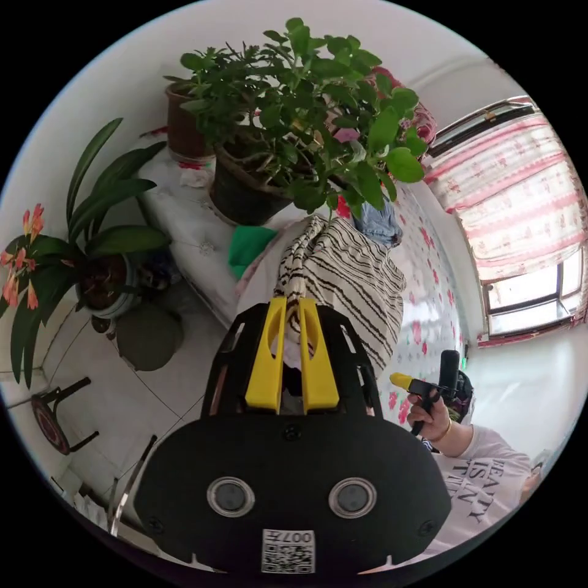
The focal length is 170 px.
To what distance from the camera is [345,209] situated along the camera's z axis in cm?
61.4
